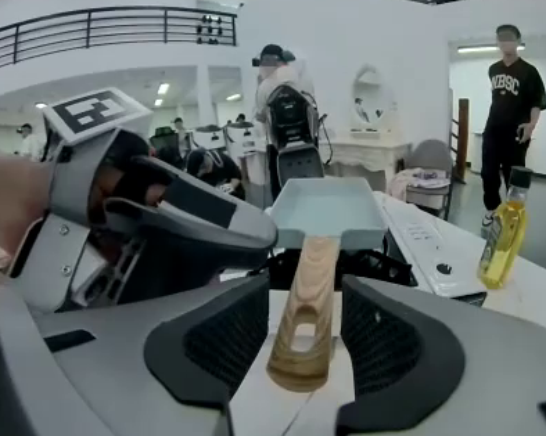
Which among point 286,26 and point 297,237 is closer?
point 297,237

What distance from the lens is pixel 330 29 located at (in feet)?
5.95

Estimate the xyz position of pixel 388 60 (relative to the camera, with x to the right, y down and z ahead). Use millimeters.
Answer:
(1135, -1542, 1508)

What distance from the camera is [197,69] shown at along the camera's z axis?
3562mm

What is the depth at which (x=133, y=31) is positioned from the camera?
2688mm

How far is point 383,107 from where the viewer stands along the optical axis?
176.2cm

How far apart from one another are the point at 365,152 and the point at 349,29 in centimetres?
148.6

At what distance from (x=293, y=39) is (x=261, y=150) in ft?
5.75

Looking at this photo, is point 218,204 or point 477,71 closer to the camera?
point 218,204

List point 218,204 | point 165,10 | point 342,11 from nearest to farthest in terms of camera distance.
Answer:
1. point 218,204
2. point 342,11
3. point 165,10

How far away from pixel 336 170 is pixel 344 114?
29.64 inches

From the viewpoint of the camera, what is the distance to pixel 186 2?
2893 millimetres

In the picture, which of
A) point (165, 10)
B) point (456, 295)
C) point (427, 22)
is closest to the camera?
point (456, 295)

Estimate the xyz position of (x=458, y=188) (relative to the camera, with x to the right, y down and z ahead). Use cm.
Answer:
(256.8, -30.5, 226.3)

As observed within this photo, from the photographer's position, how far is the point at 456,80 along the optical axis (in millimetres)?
2488

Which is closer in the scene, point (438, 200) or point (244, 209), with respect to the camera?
point (244, 209)

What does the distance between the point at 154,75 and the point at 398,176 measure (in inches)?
191.28

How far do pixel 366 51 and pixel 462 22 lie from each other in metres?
2.25

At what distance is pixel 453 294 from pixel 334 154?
6.900 feet

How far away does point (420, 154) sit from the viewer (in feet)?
5.26

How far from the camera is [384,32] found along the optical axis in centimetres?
140.2

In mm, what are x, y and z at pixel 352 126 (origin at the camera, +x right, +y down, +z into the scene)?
(906, -1031, 2121)

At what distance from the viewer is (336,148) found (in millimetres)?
2060
